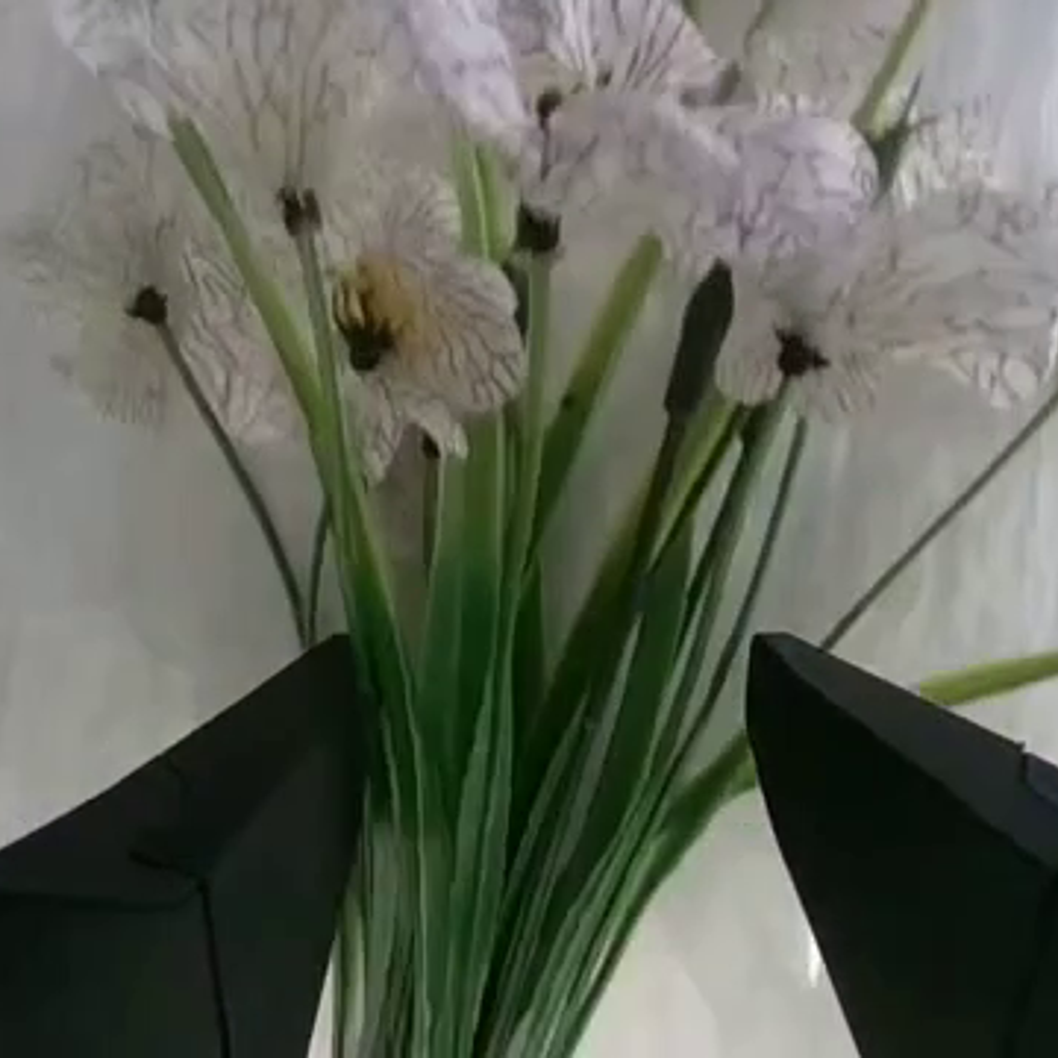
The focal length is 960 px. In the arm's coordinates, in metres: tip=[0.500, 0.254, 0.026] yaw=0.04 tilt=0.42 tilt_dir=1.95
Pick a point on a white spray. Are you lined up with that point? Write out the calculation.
White spray: at (436, 265)
Going straight down, the gripper lands at: (584, 678)
Offset right in the picture ~ -0.016 m
Offset up in the picture ~ 0.047 m
Picture right, in the arm's axes = (cos(yaw), sin(yaw)) = (cos(0.04), sin(0.04)) = (0.999, 0.040)
Picture up, in the arm's axes = (-sin(yaw), cos(yaw)) = (-0.040, 0.999)
Move = offset right * picture right + offset up * picture up = -0.016 * (0.999, 0.040) + 0.047 * (-0.040, 0.999) = (-0.018, 0.046) m
New position = tip + move = (0.500, 0.254) + (-0.018, 0.046) = (0.482, 0.300) m
Distance to move = sqrt((-0.018)**2 + 0.046**2) = 0.049 m
Lined up (within 0.02 m)? 0.049 >= 0.02, so no
